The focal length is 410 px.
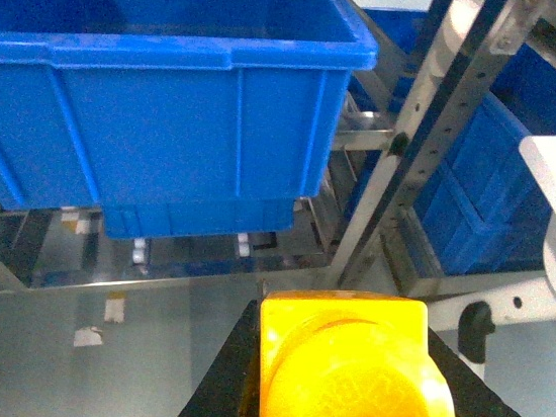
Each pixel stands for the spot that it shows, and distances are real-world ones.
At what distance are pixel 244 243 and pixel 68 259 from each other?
0.52m

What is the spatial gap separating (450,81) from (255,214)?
18.45 inches

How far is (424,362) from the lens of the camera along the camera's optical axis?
6.5cm

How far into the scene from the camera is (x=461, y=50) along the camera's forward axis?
54.8cm

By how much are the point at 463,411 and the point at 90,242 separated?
1.19m

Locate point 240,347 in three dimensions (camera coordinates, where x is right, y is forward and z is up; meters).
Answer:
(-0.007, 0.076, -0.026)

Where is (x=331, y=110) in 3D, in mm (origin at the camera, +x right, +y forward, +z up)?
(45, 352, 83)

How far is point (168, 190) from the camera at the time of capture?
391 mm

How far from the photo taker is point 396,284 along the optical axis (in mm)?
871

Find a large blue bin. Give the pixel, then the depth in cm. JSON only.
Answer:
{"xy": [158, 86], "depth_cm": 31.0}

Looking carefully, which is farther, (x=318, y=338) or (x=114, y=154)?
(x=114, y=154)

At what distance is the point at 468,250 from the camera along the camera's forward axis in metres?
0.73

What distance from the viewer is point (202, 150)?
0.36 metres

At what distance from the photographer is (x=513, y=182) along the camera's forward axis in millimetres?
611

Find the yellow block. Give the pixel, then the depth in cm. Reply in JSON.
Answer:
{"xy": [345, 378], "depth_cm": 6.0}

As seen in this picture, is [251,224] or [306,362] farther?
[251,224]

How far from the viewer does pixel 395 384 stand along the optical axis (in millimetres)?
60

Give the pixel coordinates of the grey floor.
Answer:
(158, 317)

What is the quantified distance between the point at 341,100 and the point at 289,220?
575mm
